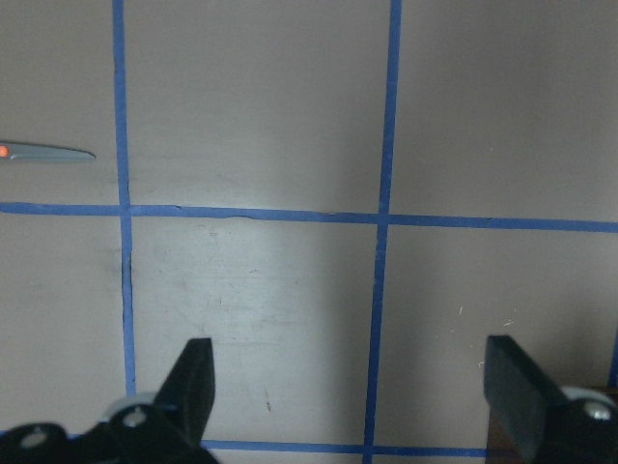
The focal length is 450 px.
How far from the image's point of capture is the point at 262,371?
0.431 metres

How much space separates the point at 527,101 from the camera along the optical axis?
40.7 cm

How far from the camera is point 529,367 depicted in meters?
0.113

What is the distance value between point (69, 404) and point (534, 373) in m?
0.458

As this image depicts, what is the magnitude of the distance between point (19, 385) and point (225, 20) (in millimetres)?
399

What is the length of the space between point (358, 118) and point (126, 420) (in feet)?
1.164

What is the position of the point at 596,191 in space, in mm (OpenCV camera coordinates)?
(263, -36, 414)

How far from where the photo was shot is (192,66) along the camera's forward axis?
1.329 feet

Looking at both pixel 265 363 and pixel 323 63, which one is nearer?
pixel 323 63

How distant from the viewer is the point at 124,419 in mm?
94

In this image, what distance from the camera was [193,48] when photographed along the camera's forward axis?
1.324 ft

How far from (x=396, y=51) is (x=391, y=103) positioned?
4.6cm

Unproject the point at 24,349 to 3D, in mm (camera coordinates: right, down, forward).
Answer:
(-279, 114, 430)

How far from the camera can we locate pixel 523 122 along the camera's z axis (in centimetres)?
40.8

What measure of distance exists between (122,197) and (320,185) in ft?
0.605

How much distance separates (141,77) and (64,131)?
0.088 meters

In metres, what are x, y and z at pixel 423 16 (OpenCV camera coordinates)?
(0.099, -0.192, 0.400)

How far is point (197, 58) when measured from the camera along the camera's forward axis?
0.404m

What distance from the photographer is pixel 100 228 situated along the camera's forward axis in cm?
41.9
